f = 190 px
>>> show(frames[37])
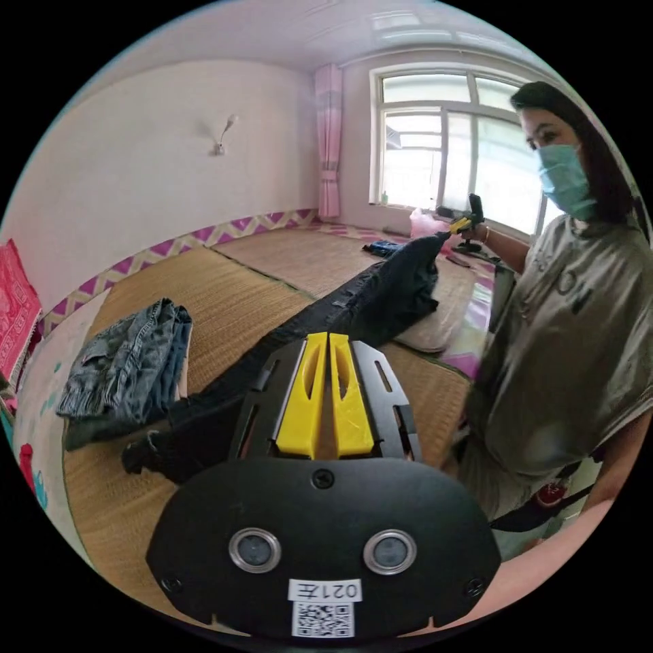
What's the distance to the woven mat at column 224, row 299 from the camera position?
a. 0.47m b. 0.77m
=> b. 0.77m
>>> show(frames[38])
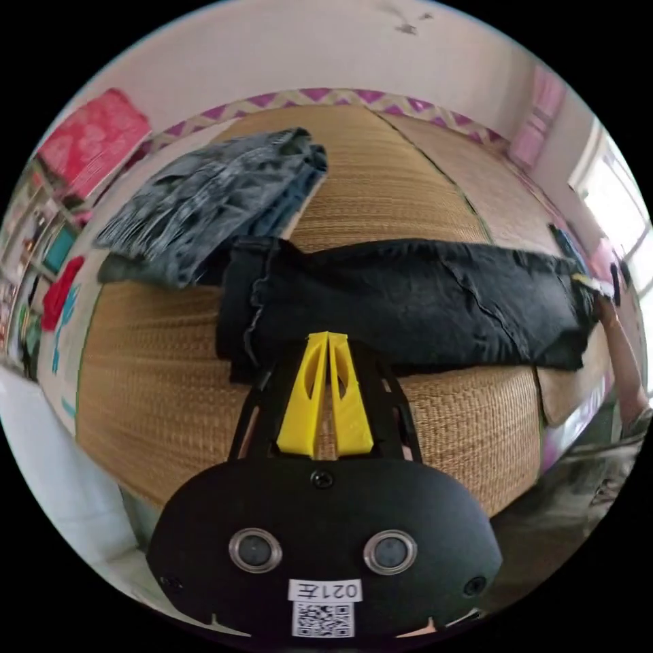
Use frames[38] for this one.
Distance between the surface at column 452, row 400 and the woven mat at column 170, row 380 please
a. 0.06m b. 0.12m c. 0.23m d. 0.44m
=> d. 0.44m
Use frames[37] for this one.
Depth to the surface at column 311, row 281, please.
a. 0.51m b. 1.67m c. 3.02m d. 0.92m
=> d. 0.92m
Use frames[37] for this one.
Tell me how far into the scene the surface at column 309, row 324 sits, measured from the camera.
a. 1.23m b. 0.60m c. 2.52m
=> b. 0.60m
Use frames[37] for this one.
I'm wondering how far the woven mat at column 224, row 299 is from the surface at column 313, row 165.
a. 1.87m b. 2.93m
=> b. 2.93m
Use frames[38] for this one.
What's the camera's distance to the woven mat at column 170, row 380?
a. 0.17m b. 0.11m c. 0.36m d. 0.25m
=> d. 0.25m
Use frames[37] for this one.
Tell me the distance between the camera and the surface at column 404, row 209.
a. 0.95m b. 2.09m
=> b. 2.09m
